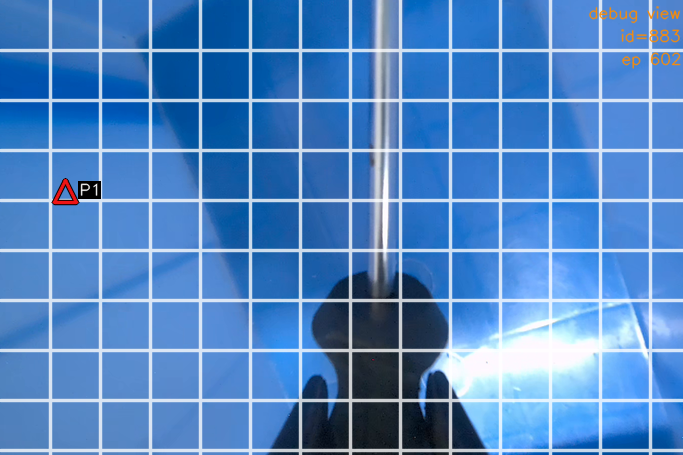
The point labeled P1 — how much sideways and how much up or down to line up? 81 mm left, 48 mm up
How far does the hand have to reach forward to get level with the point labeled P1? 18 mm
